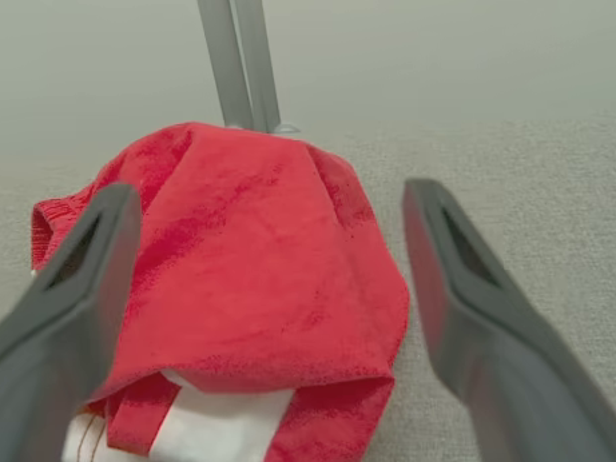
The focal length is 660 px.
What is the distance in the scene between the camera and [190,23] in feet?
2.552

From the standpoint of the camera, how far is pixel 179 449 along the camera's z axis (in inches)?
9.02

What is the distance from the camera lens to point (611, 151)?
41.3cm

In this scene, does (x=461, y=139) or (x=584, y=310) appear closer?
(x=584, y=310)

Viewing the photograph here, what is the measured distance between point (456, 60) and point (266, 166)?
557 mm

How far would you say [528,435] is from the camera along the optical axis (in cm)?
7.2

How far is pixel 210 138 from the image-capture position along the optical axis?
0.283 meters

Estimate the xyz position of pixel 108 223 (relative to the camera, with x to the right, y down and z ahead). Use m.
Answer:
(-0.030, -0.001, 0.098)

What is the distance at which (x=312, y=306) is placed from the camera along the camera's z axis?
0.235 meters

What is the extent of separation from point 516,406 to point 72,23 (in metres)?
0.828

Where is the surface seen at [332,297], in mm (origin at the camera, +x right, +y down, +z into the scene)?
(8, 23, 238)

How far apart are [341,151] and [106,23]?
47.5cm

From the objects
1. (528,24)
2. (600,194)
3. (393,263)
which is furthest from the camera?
(528,24)

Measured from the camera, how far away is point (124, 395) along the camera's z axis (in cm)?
23.6

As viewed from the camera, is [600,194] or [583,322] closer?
[583,322]

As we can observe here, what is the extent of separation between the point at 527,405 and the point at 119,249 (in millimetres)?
58

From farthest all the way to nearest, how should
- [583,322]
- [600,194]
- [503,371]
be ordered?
1. [600,194]
2. [583,322]
3. [503,371]

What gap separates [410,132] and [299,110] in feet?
1.199

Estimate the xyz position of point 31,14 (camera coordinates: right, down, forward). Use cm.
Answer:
(-34.9, -27.4, 78.4)

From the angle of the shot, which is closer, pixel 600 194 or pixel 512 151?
pixel 600 194

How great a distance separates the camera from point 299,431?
0.237m

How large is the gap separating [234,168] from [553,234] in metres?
0.170

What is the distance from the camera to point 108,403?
0.242 metres
